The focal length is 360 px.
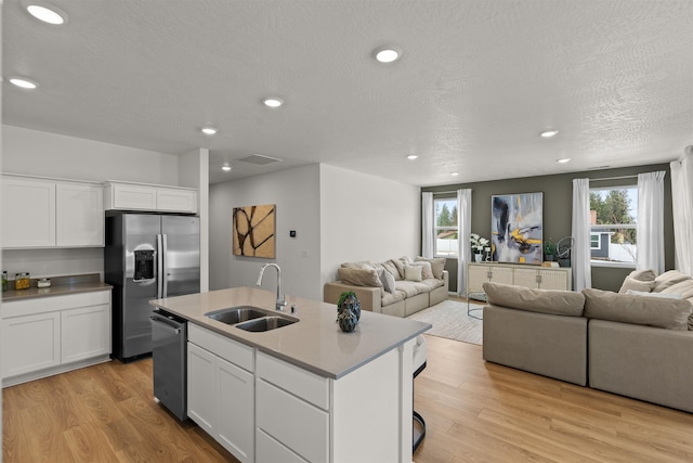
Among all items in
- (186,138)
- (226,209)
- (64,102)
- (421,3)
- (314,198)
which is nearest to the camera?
(421,3)

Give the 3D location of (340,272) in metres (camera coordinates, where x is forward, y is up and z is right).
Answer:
(5.60, -0.64, -0.09)

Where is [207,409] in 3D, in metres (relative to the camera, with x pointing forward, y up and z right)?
(2.51, -1.23, -0.96)

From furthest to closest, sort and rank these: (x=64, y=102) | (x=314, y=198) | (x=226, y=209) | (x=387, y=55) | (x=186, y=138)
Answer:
(x=226, y=209), (x=314, y=198), (x=186, y=138), (x=64, y=102), (x=387, y=55)

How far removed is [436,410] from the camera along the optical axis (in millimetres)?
2951

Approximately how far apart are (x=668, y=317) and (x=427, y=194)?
17.7 ft

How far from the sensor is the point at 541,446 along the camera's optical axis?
2.52 meters

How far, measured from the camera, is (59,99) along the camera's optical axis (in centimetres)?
296

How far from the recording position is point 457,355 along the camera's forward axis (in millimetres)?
4102

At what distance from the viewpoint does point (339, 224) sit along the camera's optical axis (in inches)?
227

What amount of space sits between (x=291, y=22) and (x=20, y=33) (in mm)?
1573

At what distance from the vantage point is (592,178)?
610 cm

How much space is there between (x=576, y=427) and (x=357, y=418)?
1907mm

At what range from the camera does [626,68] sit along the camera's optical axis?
2.46m

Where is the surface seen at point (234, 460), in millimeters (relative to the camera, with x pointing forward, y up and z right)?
(2396, -1510, -741)

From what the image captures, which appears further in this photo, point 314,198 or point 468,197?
point 468,197

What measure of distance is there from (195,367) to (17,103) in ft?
8.79

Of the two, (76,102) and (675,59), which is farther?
(76,102)

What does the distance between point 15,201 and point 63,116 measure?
0.94 metres

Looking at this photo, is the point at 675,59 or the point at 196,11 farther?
the point at 675,59

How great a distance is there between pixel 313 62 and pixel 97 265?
357cm

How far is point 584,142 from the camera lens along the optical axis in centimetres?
423

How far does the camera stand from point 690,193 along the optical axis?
4.30 meters
